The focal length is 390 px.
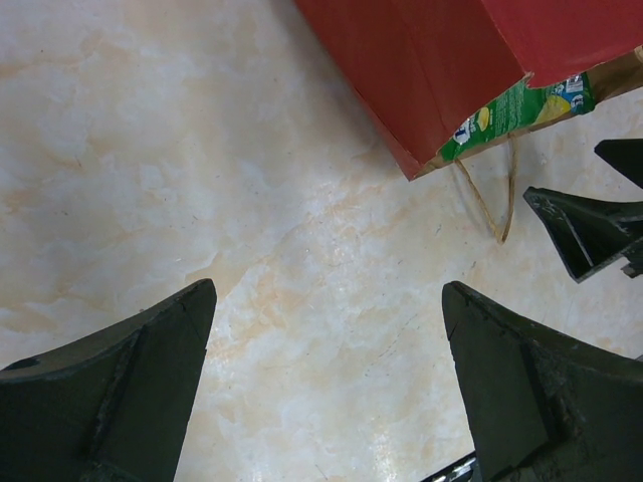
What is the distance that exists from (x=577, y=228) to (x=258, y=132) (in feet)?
0.78

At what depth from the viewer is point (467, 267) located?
35.7 cm

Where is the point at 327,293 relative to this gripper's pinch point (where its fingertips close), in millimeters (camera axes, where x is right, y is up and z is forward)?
(-1, -21, 157)

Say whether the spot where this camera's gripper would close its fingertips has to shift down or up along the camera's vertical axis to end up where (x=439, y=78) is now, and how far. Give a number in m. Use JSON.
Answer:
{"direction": "up", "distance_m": 0.092}

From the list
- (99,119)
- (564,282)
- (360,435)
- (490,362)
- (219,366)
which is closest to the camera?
(490,362)

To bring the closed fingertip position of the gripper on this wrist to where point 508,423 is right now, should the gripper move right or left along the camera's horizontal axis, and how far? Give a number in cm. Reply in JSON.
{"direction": "right", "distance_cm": 4.3}

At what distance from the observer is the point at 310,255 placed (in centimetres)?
29.8

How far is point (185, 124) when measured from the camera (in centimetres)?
25.5

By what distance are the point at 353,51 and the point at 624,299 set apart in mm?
441

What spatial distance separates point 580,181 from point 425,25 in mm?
332

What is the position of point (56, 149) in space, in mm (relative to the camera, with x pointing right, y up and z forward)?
(-160, 55, 229)

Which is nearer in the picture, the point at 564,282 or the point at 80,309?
the point at 80,309

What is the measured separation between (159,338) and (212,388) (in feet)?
0.65

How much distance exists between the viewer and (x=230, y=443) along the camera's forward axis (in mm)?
289

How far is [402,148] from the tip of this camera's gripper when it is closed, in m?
0.13

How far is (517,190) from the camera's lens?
37.1cm

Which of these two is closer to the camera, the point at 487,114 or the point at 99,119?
the point at 99,119

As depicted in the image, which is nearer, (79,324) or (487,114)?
(79,324)

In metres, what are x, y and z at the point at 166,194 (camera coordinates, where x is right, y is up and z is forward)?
(-0.105, 0.031, 0.255)

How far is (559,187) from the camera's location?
0.39m

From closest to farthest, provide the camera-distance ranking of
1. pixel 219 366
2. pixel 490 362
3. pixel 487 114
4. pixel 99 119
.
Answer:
1. pixel 490 362
2. pixel 99 119
3. pixel 219 366
4. pixel 487 114

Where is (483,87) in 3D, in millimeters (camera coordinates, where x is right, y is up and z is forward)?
(62, 61, 155)

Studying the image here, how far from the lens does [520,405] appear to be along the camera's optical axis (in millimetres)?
89

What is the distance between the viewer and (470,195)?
350mm

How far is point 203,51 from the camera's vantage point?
0.25m

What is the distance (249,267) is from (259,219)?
35 millimetres

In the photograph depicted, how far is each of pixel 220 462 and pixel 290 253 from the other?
164 millimetres
